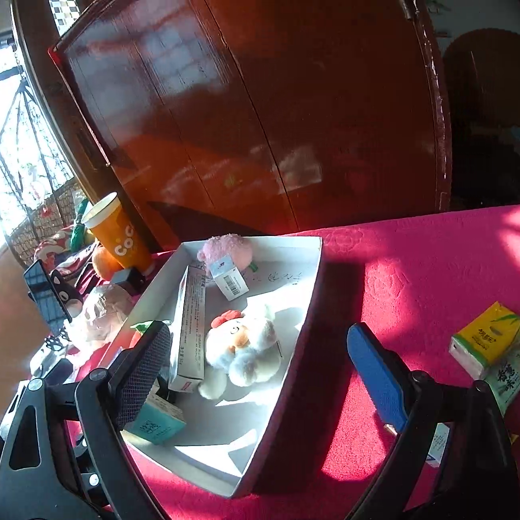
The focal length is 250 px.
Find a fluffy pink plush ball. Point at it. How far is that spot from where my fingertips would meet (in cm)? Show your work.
Where the fingertips would meet: pixel (260, 329), depth ≈ 12.9 cm
Fluffy pink plush ball: pixel (231, 244), depth ≈ 33.5 cm
Forward = object depth - fingertip depth = 33.5 - 12.9 = 20.6 cm
Right of the fingertips ≈ -3.8 cm
Down from the fingertips ≈ -5.9 cm
Total distance = √(forward² + right² + down²) = √(20.6² + (-3.8)² + (-5.9)²) = 21.8 cm
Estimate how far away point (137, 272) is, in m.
0.431
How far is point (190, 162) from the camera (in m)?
0.350
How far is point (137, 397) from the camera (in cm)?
7.7
